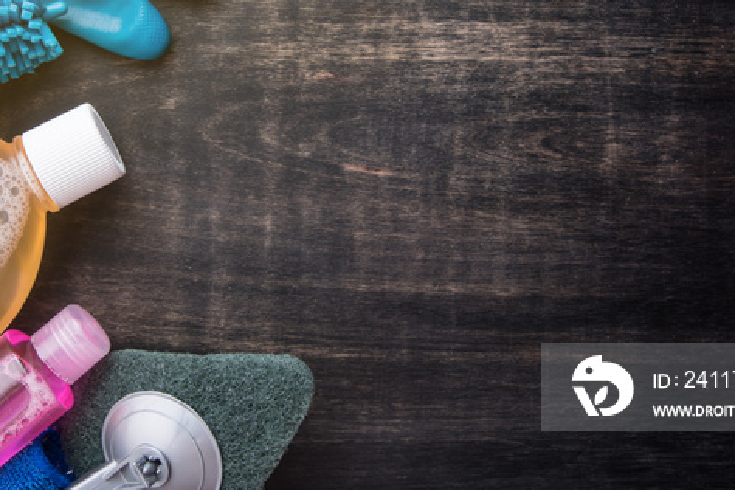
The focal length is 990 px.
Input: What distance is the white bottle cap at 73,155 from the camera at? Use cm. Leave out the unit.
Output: 42.9
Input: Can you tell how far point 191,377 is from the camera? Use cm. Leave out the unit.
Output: 45.8
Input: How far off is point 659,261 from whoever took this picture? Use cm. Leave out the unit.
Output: 48.2
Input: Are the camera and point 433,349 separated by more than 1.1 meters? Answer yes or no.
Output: No
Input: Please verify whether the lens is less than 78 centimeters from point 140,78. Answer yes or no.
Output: Yes
